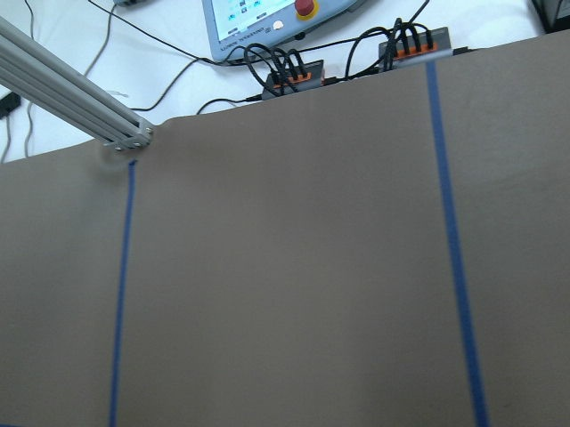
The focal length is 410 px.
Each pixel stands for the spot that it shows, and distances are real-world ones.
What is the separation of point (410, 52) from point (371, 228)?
0.802ft

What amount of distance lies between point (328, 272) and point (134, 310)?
273 mm

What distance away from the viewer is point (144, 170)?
1.961ft

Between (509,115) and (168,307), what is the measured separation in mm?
433

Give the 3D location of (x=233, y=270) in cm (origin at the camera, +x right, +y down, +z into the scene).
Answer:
(-6.0, 6.9, 48.3)

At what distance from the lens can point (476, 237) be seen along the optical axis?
0.372 meters

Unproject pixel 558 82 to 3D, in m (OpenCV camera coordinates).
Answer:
(0.251, -0.119, 0.375)

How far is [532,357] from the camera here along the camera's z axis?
329 millimetres

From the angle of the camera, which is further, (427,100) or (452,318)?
(427,100)

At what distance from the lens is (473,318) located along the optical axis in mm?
356

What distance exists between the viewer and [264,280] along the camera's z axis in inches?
18.13

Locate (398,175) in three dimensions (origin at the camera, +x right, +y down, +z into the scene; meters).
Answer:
(0.116, -0.037, 0.422)

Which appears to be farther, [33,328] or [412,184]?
[33,328]

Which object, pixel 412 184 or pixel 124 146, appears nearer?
pixel 412 184

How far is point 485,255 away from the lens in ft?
1.196

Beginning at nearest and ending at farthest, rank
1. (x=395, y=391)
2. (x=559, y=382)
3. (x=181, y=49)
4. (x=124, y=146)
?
(x=559, y=382) → (x=395, y=391) → (x=124, y=146) → (x=181, y=49)

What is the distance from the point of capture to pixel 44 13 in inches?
43.60

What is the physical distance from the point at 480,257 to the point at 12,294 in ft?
2.288

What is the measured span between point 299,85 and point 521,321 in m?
0.392

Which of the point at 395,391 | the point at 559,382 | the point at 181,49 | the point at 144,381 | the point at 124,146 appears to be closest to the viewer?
the point at 559,382

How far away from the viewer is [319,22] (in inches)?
24.81

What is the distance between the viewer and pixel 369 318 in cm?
39.6

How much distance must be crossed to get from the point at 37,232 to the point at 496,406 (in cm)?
68.9
